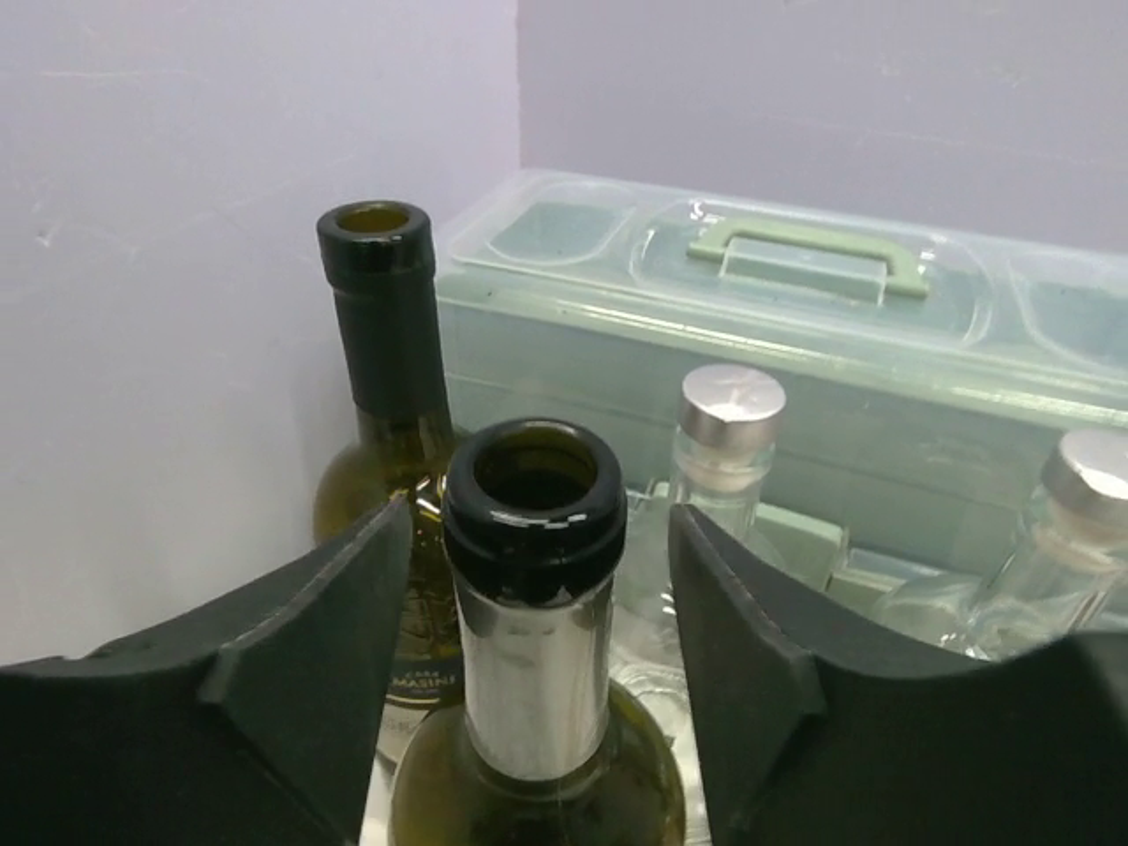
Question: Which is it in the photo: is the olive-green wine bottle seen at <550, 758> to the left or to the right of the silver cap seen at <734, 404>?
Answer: Left

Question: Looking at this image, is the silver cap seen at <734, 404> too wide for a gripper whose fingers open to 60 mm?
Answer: No

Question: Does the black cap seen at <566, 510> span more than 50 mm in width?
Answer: No

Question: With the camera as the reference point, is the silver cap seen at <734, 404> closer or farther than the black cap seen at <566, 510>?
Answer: Farther

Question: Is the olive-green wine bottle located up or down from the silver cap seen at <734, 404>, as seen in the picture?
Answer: Down

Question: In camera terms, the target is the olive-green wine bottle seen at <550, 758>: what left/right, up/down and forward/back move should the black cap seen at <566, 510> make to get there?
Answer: 3 mm to the left; 51 mm down; 34 mm forward

